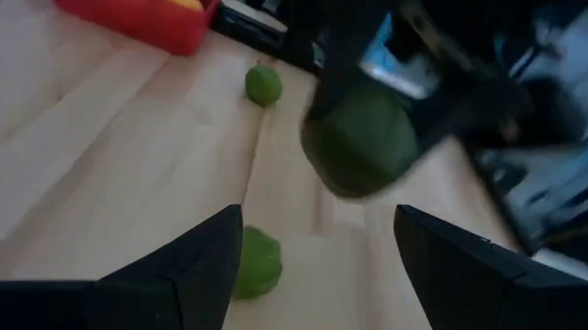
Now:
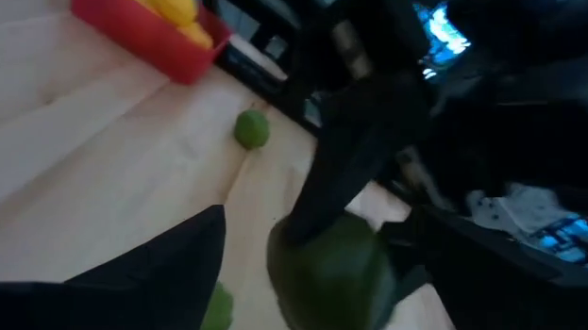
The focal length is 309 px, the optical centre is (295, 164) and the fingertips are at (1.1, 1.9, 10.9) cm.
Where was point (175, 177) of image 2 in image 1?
[198, 146]
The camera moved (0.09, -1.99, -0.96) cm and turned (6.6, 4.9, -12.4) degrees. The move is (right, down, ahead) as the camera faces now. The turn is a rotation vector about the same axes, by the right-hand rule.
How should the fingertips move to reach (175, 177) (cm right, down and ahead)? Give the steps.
In image 1: (198, 146)
Lens distortion: small
With the camera's turn undone = (198, 146) rotated by (-6.6, -4.9, 12.4) degrees = (171, 157)
Shift in y = 157 − 177 = -20 px
Pixels from centre = 157 − 164 = -7 px
Depth = (focal length × move down − pixels from centre × move ahead) ÷ shift = (309 × (-1.99) − (-7) × (-0.96)) ÷ (-20) = (-614.91 − 6.72) ÷ (-20) = -621.63 ÷ (-20) = 31.1 cm
Right of the camera = (x − centre x) × depth ÷ focal length = (175 − 295) × 31.1 ÷ 309 = -12.1 cm
Down from the camera = (y − centre y) × depth ÷ focal length = (177 − 164) × 31.1 ÷ 309 = 1.3 cm
From the fingertips = (right, down, depth) − fingertips = (-12.1, 1.3, 31.1) − (1.1, 1.9, 10.9) = (-13.2, -0.6, 20.2) cm
Between the fingers? no
